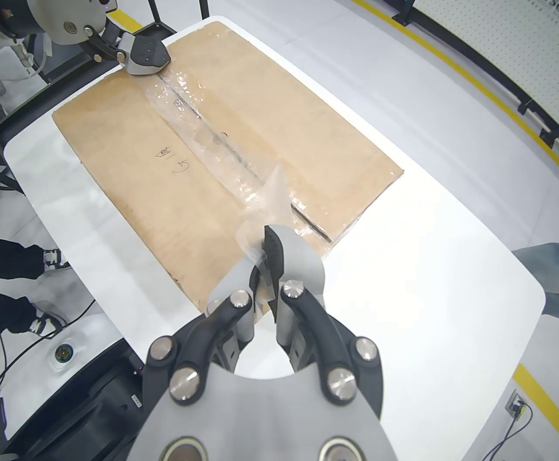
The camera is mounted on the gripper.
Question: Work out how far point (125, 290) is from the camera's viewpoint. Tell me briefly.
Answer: Roughly 316 millimeters from the viewpoint.

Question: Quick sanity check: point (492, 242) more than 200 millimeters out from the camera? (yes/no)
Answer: Yes

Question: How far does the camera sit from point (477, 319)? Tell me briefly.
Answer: About 354 millimeters.

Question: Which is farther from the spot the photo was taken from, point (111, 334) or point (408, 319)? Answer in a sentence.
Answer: Point (111, 334) is more distant.

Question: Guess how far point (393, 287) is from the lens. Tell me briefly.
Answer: Somewhere near 356 millimeters.

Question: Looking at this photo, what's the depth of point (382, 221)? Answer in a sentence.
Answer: It's about 384 millimeters away.

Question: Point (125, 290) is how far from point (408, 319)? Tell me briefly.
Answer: Around 453 millimeters.

